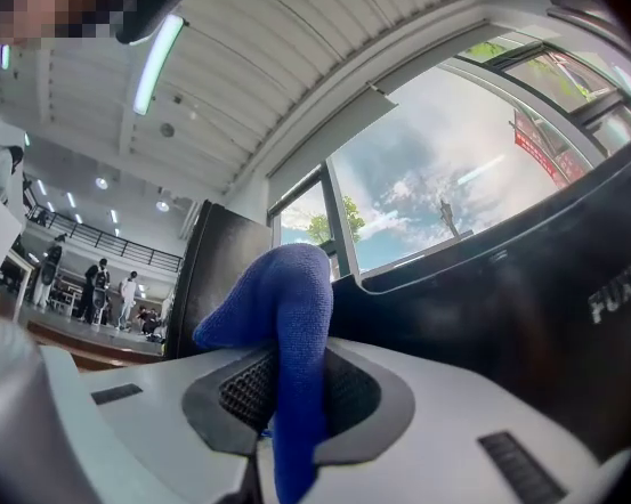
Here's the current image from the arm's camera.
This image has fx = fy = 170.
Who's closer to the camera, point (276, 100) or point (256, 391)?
Point (256, 391)

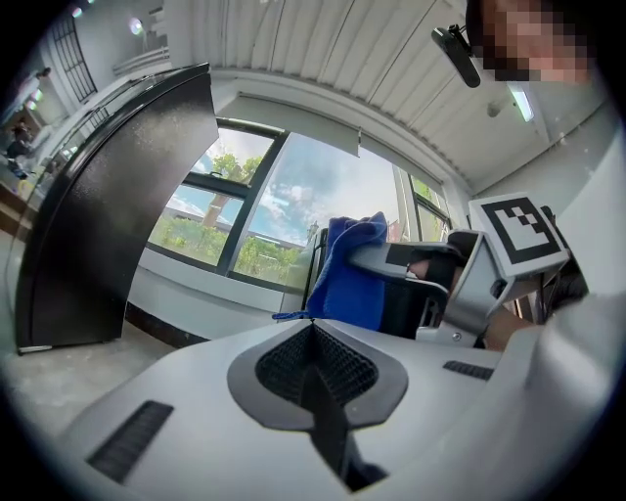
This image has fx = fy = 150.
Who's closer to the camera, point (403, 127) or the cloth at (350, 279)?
The cloth at (350, 279)

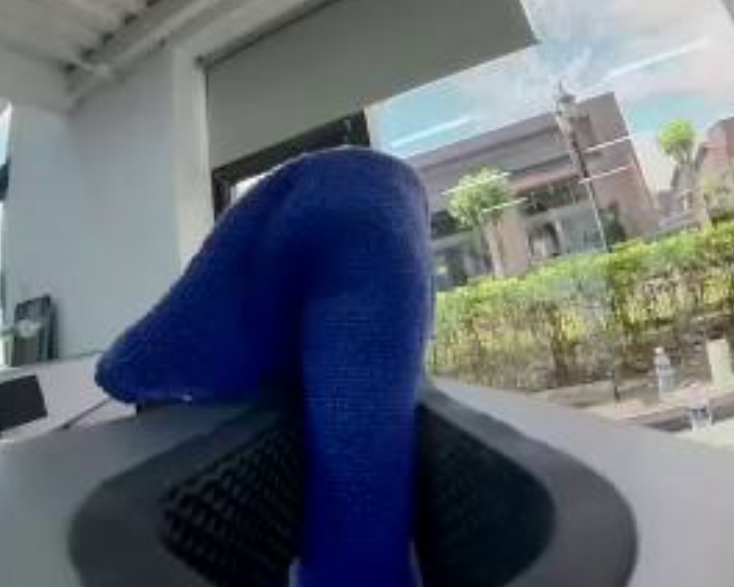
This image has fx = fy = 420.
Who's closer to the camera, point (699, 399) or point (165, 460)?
Point (165, 460)

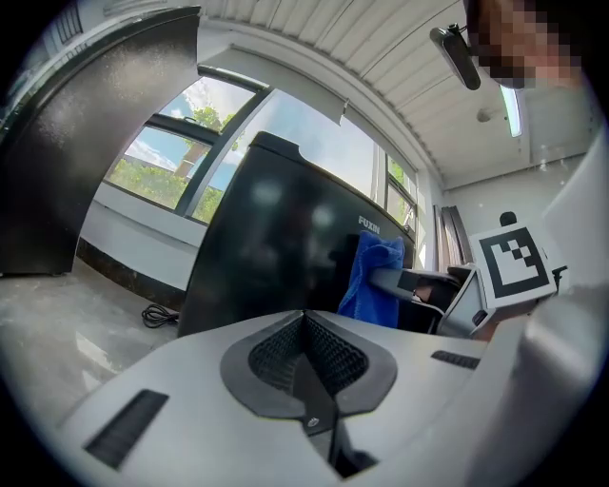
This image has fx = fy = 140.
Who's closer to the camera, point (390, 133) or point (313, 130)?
Point (313, 130)

